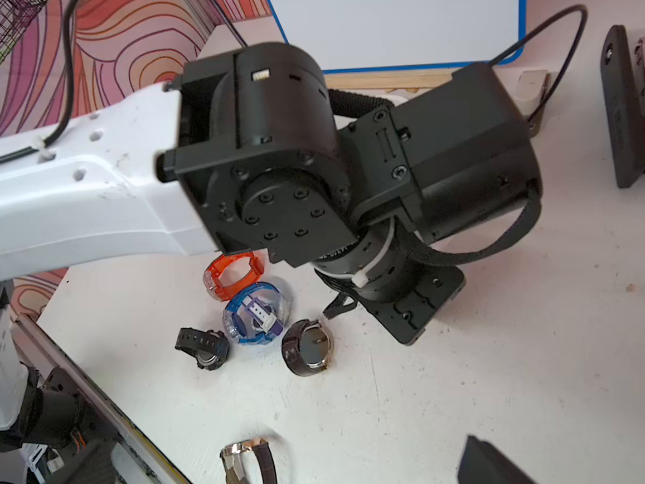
The camera is separated from the surface at (x=373, y=226) by 22.1 cm.
From the camera's viewpoint, the farther of the surface at (x=106, y=364) and the surface at (x=7, y=237) is the surface at (x=106, y=364).
Between the surface at (x=29, y=401) and the surface at (x=486, y=456), the more distant from the lens is the surface at (x=29, y=401).
The distance between the lens and the surface at (x=119, y=453) is 44.5 cm.
Going straight from the surface at (x=486, y=456) to the surface at (x=106, y=364) covers 57.1 cm.
A straight line from the surface at (x=207, y=216) to the surface at (x=373, y=226) would be 9.7 cm long.
From the lens, the surface at (x=207, y=216) is about 16.8 cm away.
